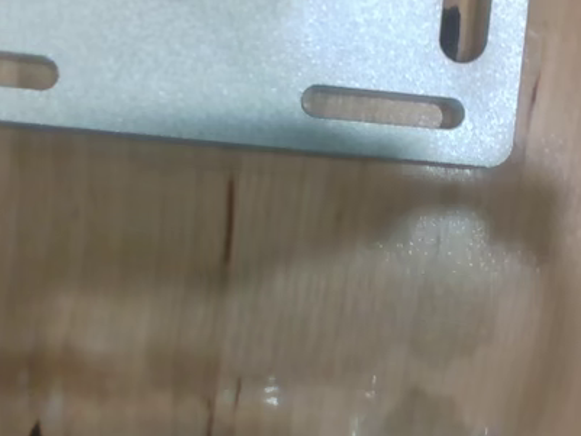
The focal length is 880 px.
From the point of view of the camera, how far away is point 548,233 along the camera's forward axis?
18.0cm

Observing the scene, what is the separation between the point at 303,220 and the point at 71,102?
0.163ft

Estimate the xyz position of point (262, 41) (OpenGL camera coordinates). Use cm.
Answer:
(-0.5, 3.3, -16.8)

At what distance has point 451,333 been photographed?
0.180m

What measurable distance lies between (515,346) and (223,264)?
62mm

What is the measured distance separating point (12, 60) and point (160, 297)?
2.07 inches

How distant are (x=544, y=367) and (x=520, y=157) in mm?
44

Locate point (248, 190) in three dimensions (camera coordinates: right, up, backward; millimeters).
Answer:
(-8, 5, -175)

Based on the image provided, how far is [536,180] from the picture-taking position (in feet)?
0.588

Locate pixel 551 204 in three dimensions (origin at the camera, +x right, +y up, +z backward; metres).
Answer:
(0.053, 0.003, -0.180)

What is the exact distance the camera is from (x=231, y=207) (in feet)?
0.572

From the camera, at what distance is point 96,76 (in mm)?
166

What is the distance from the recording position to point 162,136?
0.168 m

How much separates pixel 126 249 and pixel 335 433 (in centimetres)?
5.6

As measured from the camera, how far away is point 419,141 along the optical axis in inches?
6.77

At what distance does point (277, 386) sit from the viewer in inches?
6.97

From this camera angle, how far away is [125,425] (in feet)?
0.574
